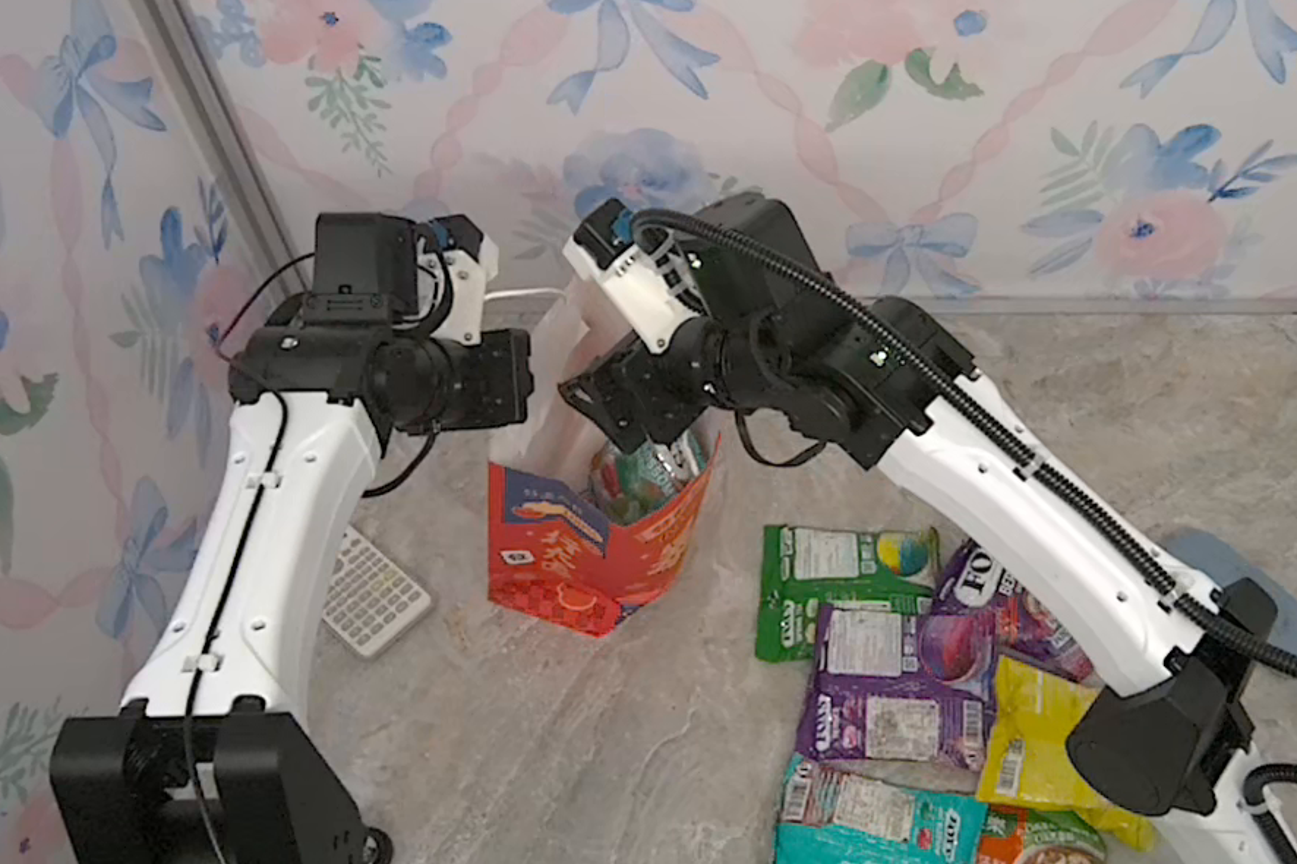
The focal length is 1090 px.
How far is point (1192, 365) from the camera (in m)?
1.19
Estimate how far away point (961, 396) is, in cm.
55.2
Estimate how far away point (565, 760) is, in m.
0.91
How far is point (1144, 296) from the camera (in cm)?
127.4
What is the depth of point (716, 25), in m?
1.01
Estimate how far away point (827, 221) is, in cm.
115.4
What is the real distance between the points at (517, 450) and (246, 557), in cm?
33.5
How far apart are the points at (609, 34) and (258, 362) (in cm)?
56.9
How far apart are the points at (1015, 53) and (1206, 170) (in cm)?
26.2
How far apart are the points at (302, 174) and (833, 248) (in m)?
0.56
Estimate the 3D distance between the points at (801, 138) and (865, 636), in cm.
50.3
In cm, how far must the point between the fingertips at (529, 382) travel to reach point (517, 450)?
5.6
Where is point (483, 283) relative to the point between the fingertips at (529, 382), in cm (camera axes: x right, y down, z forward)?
-1.3, -6.6, -8.5
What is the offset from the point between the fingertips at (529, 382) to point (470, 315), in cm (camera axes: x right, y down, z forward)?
-1.8, -4.2, -10.1
